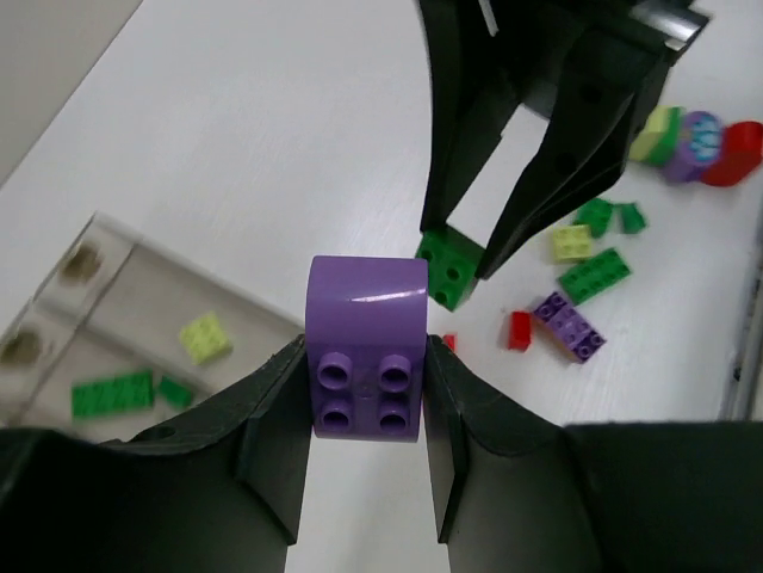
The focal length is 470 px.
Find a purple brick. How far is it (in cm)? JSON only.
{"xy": [366, 347], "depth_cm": 12.3}
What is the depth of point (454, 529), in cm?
7.3
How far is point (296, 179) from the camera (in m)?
0.460
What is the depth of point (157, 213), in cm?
44.6
